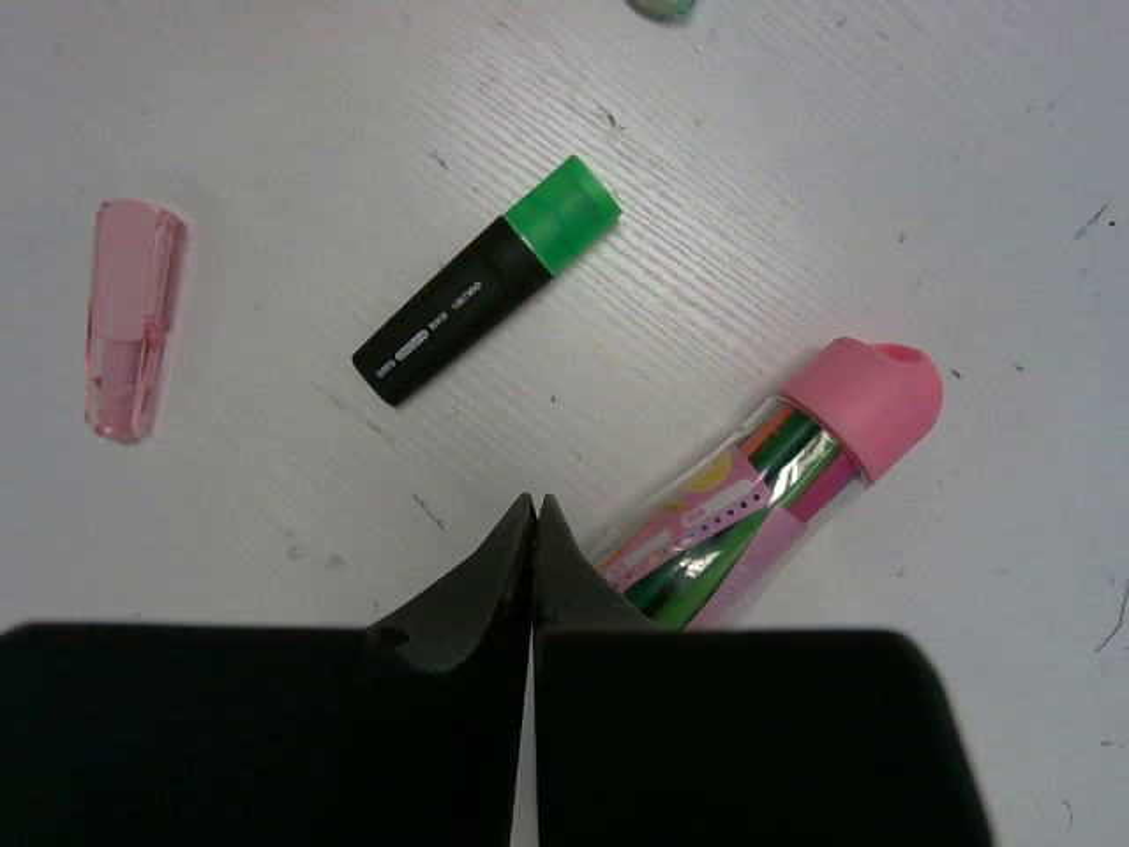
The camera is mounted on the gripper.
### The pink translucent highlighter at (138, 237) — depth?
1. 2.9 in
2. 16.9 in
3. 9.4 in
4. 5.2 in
3

